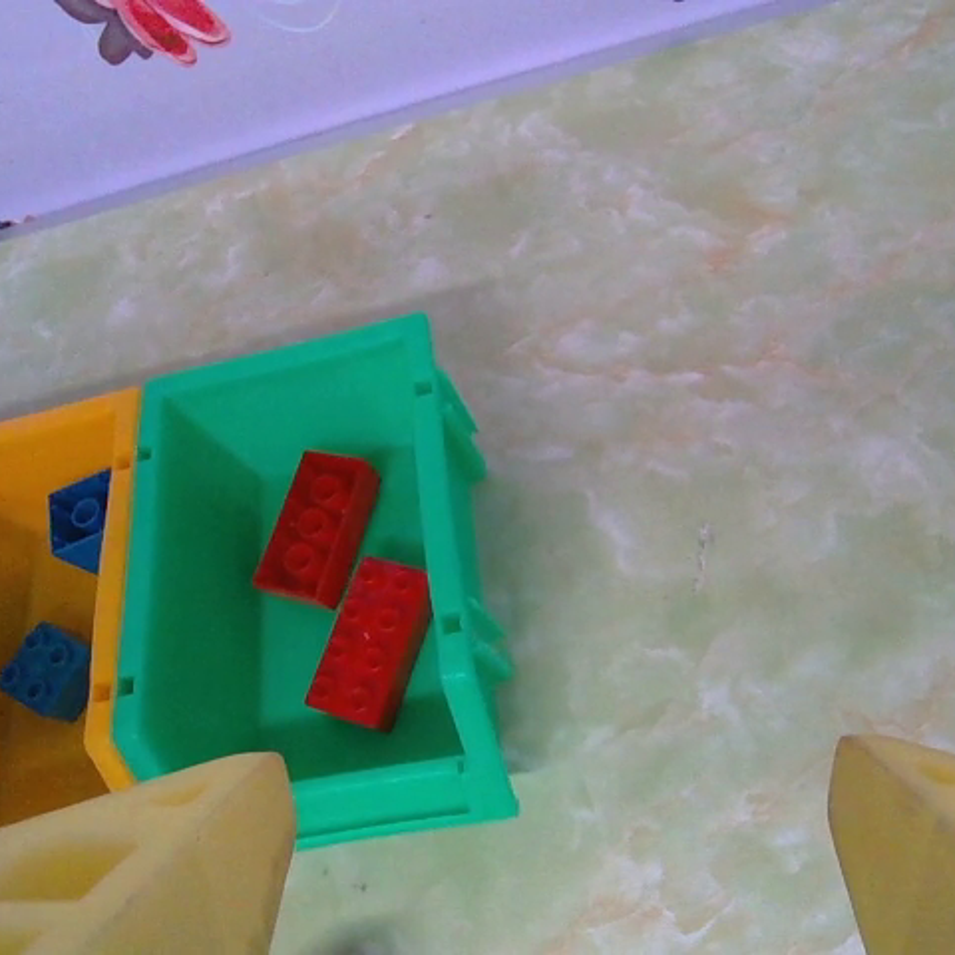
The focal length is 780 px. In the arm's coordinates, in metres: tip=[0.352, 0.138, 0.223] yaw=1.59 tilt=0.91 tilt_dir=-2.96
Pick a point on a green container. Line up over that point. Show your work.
Green container: pixel (458, 597)
Going straight down, the gripper lands at: (682, 832)
Gap right in the image ≈ -0.059 m
Gap up in the image ≈ 0.068 m
Image right, in the arm's axes = (cos(yaw), sin(yaw)) = (cos(1.59), sin(1.59)) = (-0.019, 1.000)
Image up, in the arm's axes = (-sin(yaw), cos(yaw)) = (-1.000, -0.019)
Move = gap right × image right + gap up × image up = -0.059 × (-0.019, 1.000) + 0.068 × (-1.000, -0.019) = (-0.067, -0.060) m
Target = tip + move = (0.352, 0.138) + (-0.067, -0.060) = (0.285, 0.078) m
Length of the move = √((-0.067)² + (-0.060)²) = 0.090 m
Lined up before the move (within 0.02 m)? 0.090 ≥ 0.02, so no
